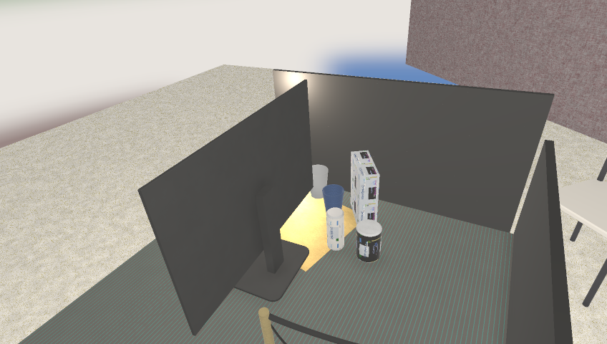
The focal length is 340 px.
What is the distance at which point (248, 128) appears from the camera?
0.784 metres

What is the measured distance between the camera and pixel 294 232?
1150 millimetres

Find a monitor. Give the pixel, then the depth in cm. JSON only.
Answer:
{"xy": [235, 208], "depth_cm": 79.2}

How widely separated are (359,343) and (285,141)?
543mm

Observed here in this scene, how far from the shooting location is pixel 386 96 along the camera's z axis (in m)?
1.362

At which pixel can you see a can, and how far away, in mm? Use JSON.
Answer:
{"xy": [335, 228], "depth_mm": 1014}

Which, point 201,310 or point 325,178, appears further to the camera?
point 325,178

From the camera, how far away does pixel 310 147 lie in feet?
3.682

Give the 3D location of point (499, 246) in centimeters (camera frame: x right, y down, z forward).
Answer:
(59.7, 22.5, 103.9)

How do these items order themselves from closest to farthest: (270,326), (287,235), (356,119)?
(270,326)
(287,235)
(356,119)

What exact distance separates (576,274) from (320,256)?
181.4 cm

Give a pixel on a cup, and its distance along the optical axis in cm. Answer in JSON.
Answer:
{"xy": [333, 200], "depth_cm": 114.7}

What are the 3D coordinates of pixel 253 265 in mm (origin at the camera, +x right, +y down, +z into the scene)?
(-148, 279, 1020)

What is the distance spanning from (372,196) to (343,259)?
8.33 inches

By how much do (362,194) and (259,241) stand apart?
13.77 inches

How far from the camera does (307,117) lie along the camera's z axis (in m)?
1.061

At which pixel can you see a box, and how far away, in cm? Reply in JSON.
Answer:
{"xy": [363, 186], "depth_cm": 104.2}

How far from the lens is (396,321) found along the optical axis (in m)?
0.846

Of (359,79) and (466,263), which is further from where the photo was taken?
(359,79)

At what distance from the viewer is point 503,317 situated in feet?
2.741

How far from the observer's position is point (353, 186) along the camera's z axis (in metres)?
1.155
